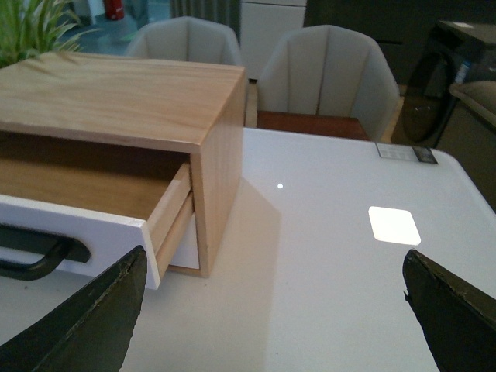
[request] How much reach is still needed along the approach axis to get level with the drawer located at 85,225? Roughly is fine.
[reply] Looks like 11 cm.
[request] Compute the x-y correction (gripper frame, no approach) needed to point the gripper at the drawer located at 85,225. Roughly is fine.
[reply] Move 13 cm to the left and 7 cm down.
